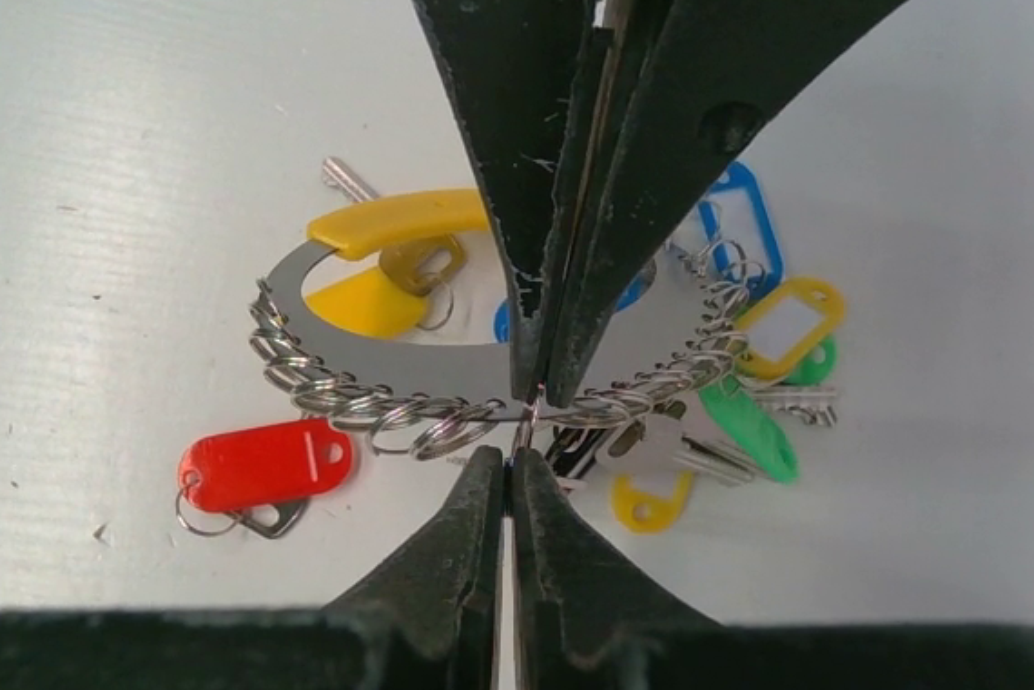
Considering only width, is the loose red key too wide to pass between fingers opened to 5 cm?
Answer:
No.
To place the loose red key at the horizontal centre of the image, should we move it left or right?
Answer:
Right.
